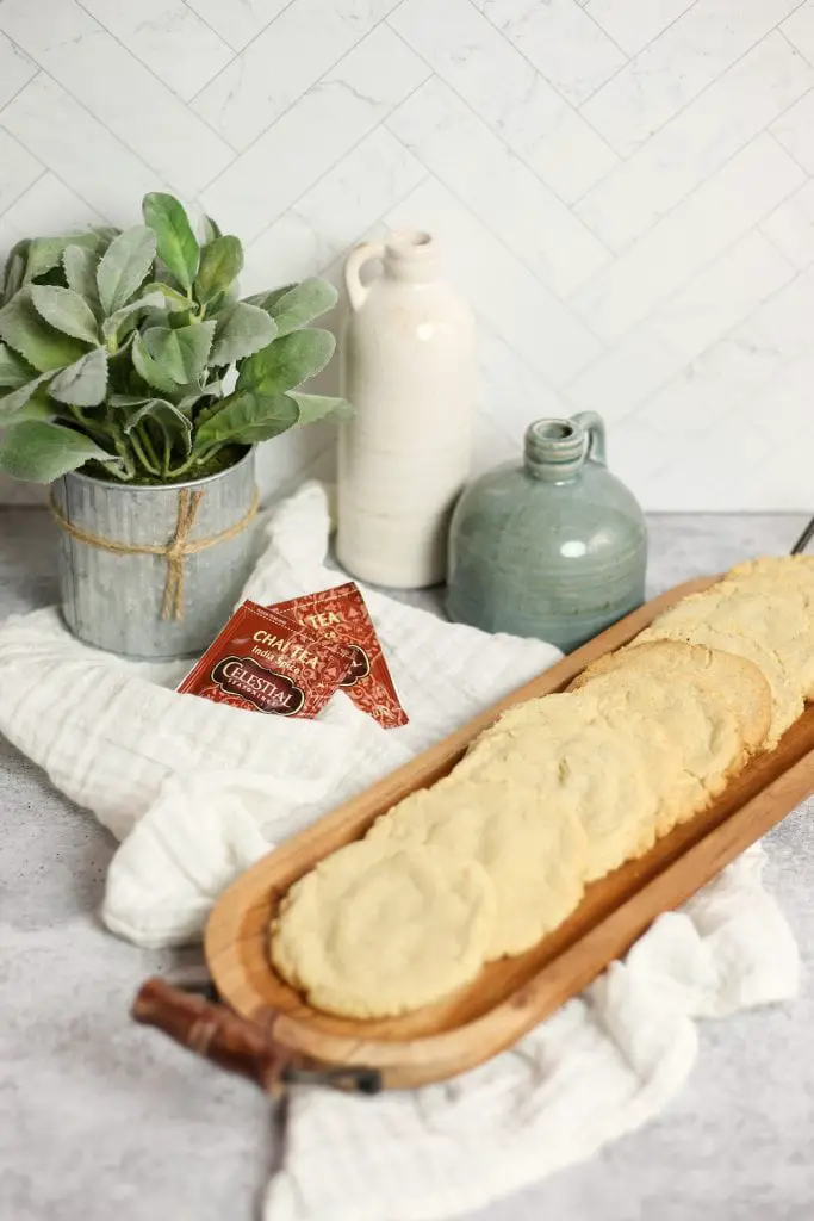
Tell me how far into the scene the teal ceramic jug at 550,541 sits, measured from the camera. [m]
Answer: 1.180 metres
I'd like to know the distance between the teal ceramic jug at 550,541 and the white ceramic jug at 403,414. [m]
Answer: 0.114 metres
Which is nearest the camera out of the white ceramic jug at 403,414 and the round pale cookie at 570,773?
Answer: the round pale cookie
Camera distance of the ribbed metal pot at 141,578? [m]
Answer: 1.167 metres
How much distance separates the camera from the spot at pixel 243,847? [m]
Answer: 1.032 metres
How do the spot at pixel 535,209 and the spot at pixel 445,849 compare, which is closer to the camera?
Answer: the spot at pixel 445,849
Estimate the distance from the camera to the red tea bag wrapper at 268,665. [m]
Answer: 1.143 metres
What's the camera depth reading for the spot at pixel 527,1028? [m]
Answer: 0.957 metres
